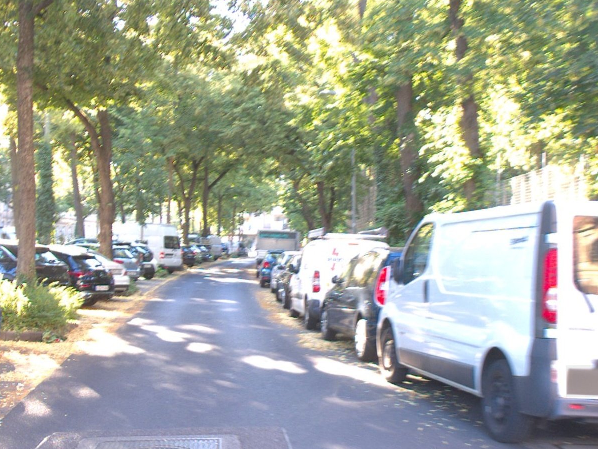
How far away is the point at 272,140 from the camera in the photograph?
4323cm

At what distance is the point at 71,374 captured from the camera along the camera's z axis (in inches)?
410

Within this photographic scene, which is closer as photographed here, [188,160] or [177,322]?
[177,322]

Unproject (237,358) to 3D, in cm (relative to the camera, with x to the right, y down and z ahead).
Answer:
(-92, 189, 1187)

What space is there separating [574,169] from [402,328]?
4034cm

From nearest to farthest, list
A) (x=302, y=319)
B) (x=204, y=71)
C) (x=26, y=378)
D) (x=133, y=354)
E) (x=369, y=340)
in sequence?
(x=26, y=378)
(x=369, y=340)
(x=133, y=354)
(x=204, y=71)
(x=302, y=319)

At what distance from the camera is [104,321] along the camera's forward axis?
18.1 m

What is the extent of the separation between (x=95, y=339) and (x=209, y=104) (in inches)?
1292

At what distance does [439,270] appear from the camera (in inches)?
333

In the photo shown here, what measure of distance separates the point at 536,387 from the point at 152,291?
2470 centimetres

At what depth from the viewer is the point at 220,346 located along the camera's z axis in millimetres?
13332

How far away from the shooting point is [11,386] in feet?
31.1

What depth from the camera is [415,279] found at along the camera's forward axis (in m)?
9.25

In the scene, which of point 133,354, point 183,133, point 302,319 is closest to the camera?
point 133,354

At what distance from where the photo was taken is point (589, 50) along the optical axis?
16.1m

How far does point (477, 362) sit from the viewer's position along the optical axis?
7.34 metres

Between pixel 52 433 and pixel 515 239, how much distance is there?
171 inches

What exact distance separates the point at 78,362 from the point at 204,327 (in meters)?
5.27

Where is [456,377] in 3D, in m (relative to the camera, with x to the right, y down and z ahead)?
(1.52, 1.40, 7.79)

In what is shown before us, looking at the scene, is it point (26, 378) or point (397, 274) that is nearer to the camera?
point (397, 274)

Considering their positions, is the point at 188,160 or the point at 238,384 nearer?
the point at 238,384

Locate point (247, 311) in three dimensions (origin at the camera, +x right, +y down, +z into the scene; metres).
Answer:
(-1.34, 2.16, 20.94)

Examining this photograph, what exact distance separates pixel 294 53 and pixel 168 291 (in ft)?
55.6
